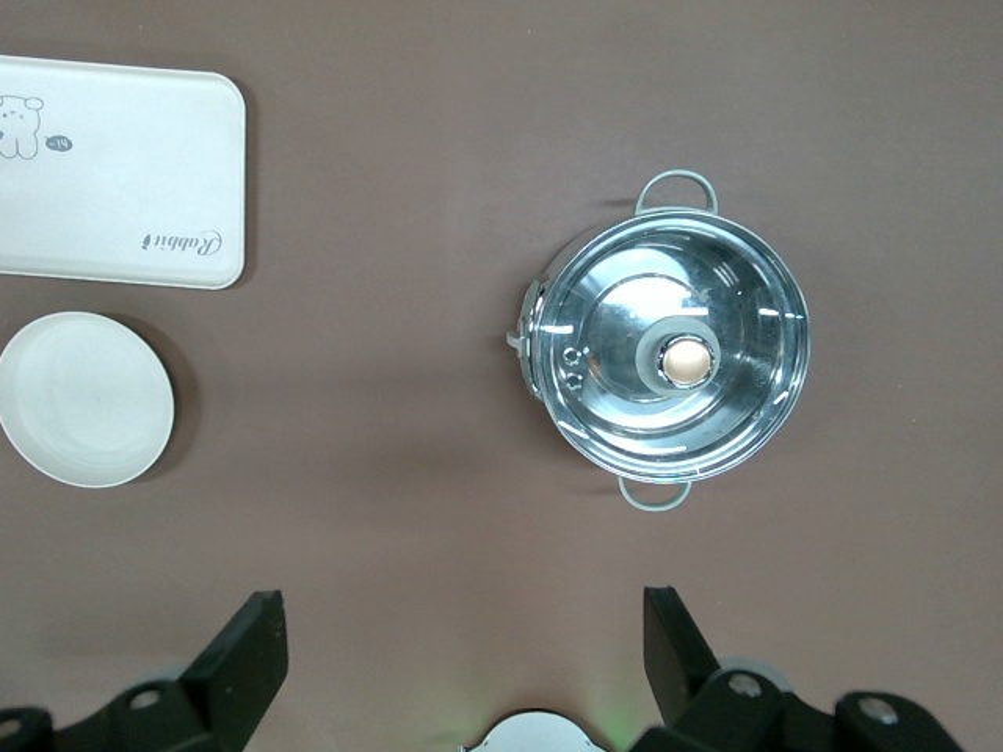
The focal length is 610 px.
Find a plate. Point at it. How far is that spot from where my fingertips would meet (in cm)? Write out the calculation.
Where the fingertips would meet: pixel (465, 599), depth ≈ 16.4 cm
Plate: pixel (85, 387), depth ≈ 68.2 cm
Ahead = object depth - fingertip depth = 68.2 - 16.4 = 51.8 cm
Right of the fingertips ≈ -46.6 cm
Down from the fingertips ≈ -4.9 cm
Straight-line distance = √(ahead² + right² + down²) = √(51.8² + (-46.6)² + (-4.9)²) = 69.8 cm
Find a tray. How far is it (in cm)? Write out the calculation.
Position in the image: (123, 157)
Edge pixels: (112, 281), (129, 67)
Apparent size = √((129 - 112)² + (281 - 67)²) = 215 px
Physical size ≈ 22.3 cm
Distance from the camera = focal length · physical size / apparent size = 610 · 22.3 / 215 = 63.3 cm
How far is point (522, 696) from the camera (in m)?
0.741
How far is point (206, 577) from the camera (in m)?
0.723
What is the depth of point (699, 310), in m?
0.612
